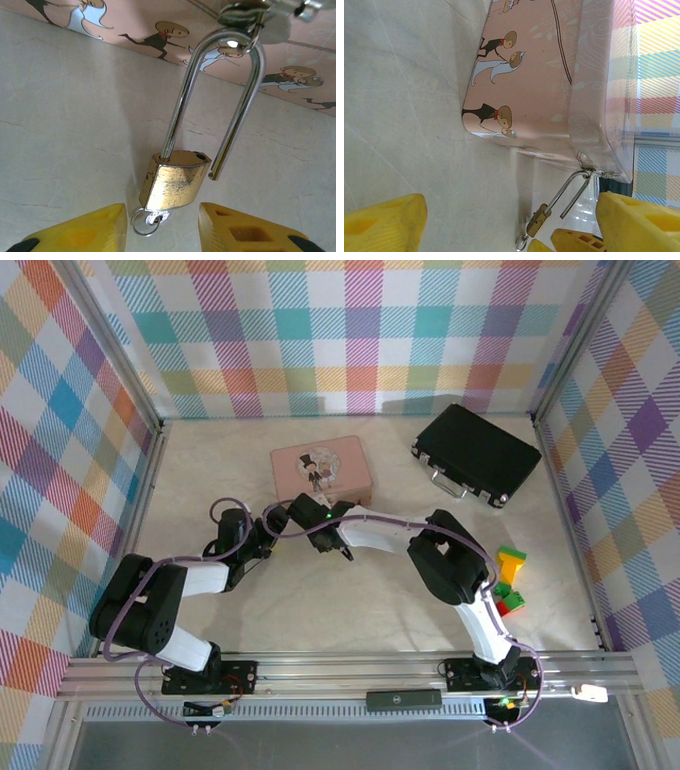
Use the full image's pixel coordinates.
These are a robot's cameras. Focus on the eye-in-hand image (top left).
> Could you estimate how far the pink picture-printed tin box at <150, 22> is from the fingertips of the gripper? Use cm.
About 7.8 cm.
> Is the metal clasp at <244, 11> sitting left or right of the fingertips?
Right for the metal clasp at <244, 11>.
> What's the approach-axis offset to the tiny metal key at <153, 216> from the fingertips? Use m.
0.014 m in the pointing direction.
